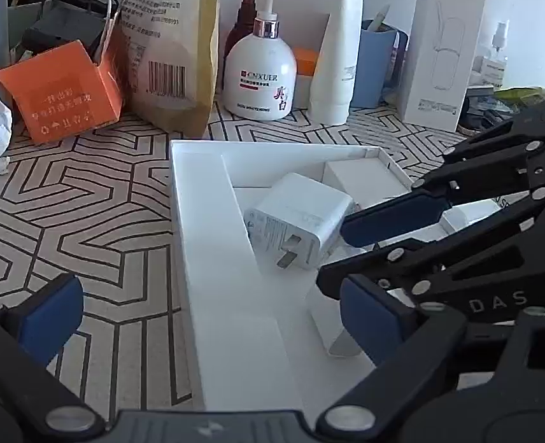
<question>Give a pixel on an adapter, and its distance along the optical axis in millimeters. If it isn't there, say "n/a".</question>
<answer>[298, 225], 287 mm</answer>
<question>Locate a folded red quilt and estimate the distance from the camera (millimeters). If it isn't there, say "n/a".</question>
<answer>n/a</answer>
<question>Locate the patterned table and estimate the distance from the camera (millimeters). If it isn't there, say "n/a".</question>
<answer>[11, 222], 286 mm</answer>
